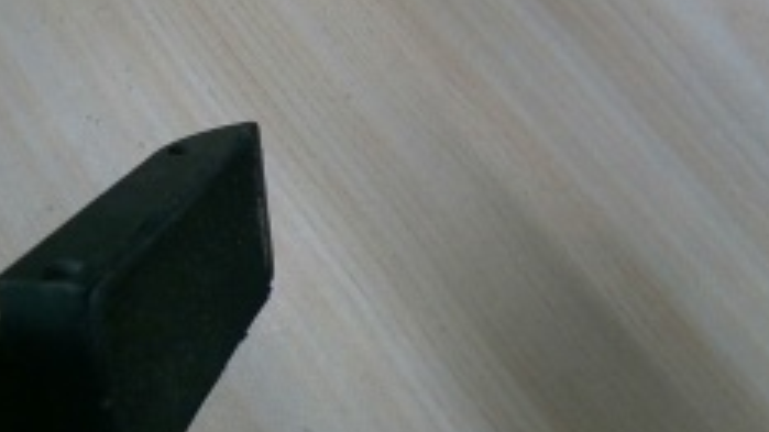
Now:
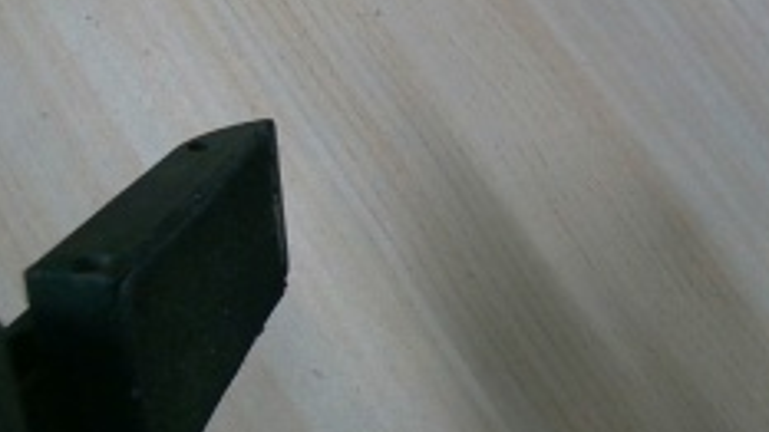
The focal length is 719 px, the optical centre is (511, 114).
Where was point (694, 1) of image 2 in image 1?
[629, 65]
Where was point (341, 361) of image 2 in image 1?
[328, 417]
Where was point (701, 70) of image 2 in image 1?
[640, 127]
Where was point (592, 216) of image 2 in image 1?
[551, 265]
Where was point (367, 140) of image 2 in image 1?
[344, 210]
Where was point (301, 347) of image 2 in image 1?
[291, 407]
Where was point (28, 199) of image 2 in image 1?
hidden
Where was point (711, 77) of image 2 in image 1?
[649, 132]
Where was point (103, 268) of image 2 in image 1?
on the gripper
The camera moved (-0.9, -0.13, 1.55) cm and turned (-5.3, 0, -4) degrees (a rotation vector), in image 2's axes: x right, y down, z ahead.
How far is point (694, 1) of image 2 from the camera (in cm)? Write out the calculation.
Match in image 1: (629, 65)
Lens distortion: small
With the camera's turn undone = (629, 65) rotated by (5.3, 0, 4) degrees = (636, 6)
Disparity in x = 636 - 694 = -58 px
Pixels from centre = 636 - 511 = 125 px
Depth = (focal length * move right - pixels from centre * move ahead) / disparity = (719 * (-0.9) - 125 * 1.55) / (-58) = (-647.1 - 193.75) / (-58) = -840.85 / (-58) = 14.5 cm
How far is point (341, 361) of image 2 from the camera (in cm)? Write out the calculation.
Match in image 1: (328, 417)
Lens distortion: small
With the camera's turn undone = (328, 417) rotated by (5.3, 0, 4) degrees = (316, 329)
Disparity in y = 329 - 361 = -32 px
Pixels from centre = 329 - 114 = 215 px
Depth = (focal length * move down - pixels from centre * move ahead) / disparity = (719 * (-0.13) - 215 * 1.55) / (-32) = (-93.47 - 333.25) / (-32) = -426.72 / (-32) = 13.3 cm
